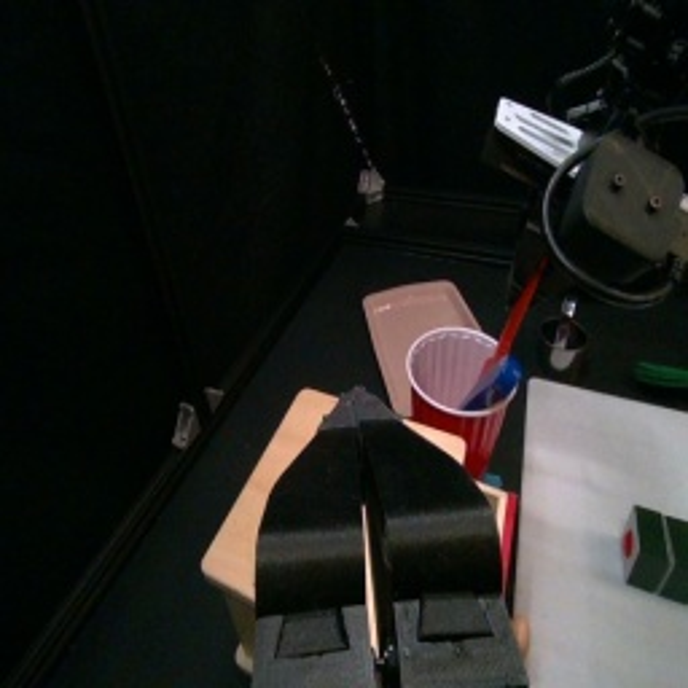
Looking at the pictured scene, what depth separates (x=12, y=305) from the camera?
322mm

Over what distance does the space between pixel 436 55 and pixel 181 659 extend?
32.12 inches

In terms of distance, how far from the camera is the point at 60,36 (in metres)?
0.333

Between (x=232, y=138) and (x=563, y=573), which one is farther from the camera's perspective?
(x=232, y=138)

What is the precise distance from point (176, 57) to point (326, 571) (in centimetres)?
47.3

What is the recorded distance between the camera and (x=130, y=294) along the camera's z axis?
0.418m

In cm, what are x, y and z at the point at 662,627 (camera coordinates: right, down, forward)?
(24.1, 16.1, 31.4)

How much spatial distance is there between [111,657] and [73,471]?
128mm

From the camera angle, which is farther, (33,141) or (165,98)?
(165,98)

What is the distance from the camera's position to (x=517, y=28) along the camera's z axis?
2.360 feet

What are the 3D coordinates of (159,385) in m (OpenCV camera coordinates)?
(-0.210, 0.034, 0.464)

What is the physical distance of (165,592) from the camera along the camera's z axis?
38.9 cm

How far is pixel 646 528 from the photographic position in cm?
32.6

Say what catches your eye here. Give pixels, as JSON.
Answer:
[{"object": "wooden box", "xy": [237, 538]}]

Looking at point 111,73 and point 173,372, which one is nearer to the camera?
point 111,73

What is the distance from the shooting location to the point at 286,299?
0.660m

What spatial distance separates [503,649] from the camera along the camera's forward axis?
0.065 metres

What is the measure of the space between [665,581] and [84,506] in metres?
0.507
